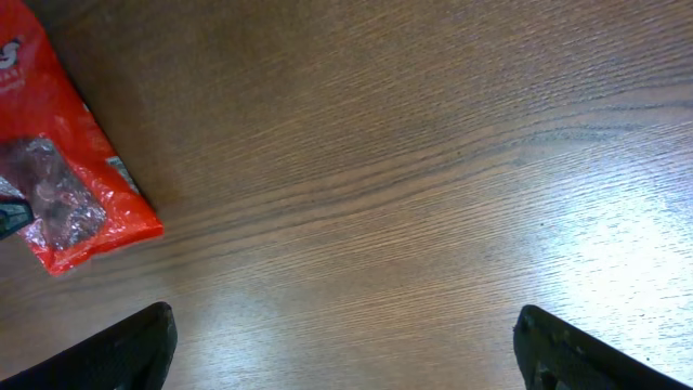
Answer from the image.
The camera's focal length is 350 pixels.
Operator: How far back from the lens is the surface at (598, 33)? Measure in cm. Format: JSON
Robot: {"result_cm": 17.9}
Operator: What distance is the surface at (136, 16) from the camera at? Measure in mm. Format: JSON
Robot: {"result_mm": 215}
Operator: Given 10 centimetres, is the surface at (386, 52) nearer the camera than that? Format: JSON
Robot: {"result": false}
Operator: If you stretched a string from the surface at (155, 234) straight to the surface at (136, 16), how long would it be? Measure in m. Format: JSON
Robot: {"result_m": 0.147}
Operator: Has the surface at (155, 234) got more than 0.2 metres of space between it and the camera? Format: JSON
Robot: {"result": true}
